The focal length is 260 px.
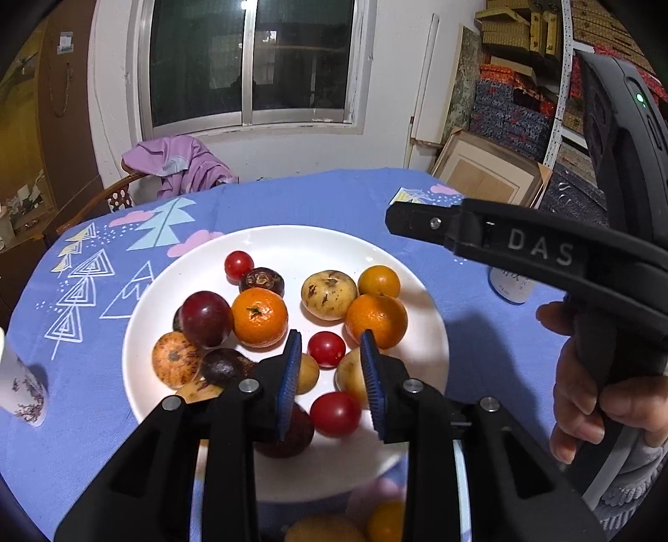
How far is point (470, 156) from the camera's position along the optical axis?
3.589 ft

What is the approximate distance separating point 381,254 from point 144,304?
22.9cm

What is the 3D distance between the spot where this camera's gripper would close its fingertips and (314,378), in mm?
46

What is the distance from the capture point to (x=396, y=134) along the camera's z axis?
122.9 cm

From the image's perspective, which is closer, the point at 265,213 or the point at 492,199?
the point at 265,213

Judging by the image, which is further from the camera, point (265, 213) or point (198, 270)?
point (265, 213)

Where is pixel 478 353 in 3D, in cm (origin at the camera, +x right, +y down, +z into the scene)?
(14.2, 7.6, 20.9)

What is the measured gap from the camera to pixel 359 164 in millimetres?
1297

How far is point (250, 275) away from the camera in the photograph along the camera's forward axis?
8.77 inches

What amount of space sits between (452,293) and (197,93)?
1371mm

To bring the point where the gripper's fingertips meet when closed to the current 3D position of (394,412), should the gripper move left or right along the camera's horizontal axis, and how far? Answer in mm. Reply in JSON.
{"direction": "right", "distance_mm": 20}

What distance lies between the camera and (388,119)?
116.6 centimetres

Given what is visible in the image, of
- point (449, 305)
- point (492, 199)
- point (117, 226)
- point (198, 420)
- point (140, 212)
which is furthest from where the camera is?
point (492, 199)

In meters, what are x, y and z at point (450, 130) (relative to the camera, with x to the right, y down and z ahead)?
(0.702, -0.843, 1.207)

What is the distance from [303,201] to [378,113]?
3.534ft

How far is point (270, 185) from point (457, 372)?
0.40 meters

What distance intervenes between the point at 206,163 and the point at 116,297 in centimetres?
69.7

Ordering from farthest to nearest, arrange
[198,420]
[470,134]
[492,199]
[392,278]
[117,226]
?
[470,134] > [492,199] > [117,226] > [392,278] > [198,420]

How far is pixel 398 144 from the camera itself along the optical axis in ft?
4.19

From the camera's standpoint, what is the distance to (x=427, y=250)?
324 mm

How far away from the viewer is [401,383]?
0.08 m

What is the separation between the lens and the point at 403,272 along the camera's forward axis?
0.24 m

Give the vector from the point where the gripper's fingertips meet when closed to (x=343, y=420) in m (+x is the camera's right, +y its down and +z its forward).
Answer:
(0.008, 0.049, 0.001)

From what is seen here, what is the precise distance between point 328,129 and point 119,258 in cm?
116.1

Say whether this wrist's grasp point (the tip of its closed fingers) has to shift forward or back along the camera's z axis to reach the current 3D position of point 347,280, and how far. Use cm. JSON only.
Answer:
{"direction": "forward", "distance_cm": 7.8}

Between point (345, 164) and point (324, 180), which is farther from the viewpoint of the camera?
point (345, 164)

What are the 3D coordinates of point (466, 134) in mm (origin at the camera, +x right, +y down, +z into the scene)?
(740, -762, 1100)
